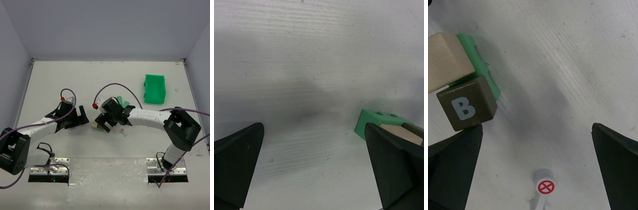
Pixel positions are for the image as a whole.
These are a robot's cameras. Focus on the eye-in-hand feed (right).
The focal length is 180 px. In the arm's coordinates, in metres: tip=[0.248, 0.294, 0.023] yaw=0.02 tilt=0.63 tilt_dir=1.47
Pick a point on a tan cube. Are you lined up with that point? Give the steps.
Tan cube: at (437, 61)
Spot straight below the gripper: (535, 109)
Offset right in the picture ~ -0.064 m
Offset up in the picture ~ 0.050 m
Picture right, in the arm's axes = (cos(yaw), sin(yaw)) = (cos(0.02), sin(0.02)) = (1.000, 0.020)
Picture up, in the arm's axes = (-sin(yaw), cos(yaw)) = (-0.020, 1.000)
Move = offset right * picture right + offset up * picture up = -0.064 * (1.000, 0.020) + 0.050 * (-0.020, 1.000) = (-0.065, 0.049) m
New position = tip + move = (0.248, 0.294) + (-0.065, 0.049) = (0.183, 0.343) m
Distance to move = sqrt((-0.065)**2 + 0.049**2) = 0.081 m
Lined up (within 0.02 m)? 0.081 >= 0.02, so no
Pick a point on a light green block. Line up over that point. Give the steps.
Light green block: at (483, 72)
Spot straight below the gripper: (535, 109)
Offset right in the picture ~ -0.043 m
Offset up in the picture ~ 0.040 m
Picture right, in the arm's axes = (cos(yaw), sin(yaw)) = (cos(0.02), sin(0.02)) = (1.000, 0.020)
Picture up, in the arm's axes = (-sin(yaw), cos(yaw)) = (-0.020, 1.000)
Move = offset right * picture right + offset up * picture up = -0.043 * (1.000, 0.020) + 0.040 * (-0.020, 1.000) = (-0.044, 0.039) m
New position = tip + move = (0.248, 0.294) + (-0.044, 0.039) = (0.204, 0.333) m
Distance to move = sqrt((-0.044)**2 + 0.039**2) = 0.059 m
Lined up before moving (within 0.02 m)? 0.059 >= 0.02, so no
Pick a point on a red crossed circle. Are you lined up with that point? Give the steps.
Red crossed circle: at (546, 187)
Spot straight below the gripper: (535, 109)
Offset right in the picture ~ 0.010 m
Offset up in the picture ~ -0.084 m
Picture right, in the arm's axes = (cos(yaw), sin(yaw)) = (cos(0.02), sin(0.02)) = (1.000, 0.020)
Picture up, in the arm's axes = (-sin(yaw), cos(yaw)) = (-0.020, 1.000)
Move = offset right * picture right + offset up * picture up = 0.010 * (1.000, 0.020) + (-0.084) * (-0.020, 1.000) = (0.012, -0.084) m
New position = tip + move = (0.248, 0.294) + (0.012, -0.084) = (0.260, 0.210) m
Distance to move = sqrt(0.012**2 + (-0.084)**2) = 0.085 m
Lined up (within 0.02 m)? 0.085 >= 0.02, so no
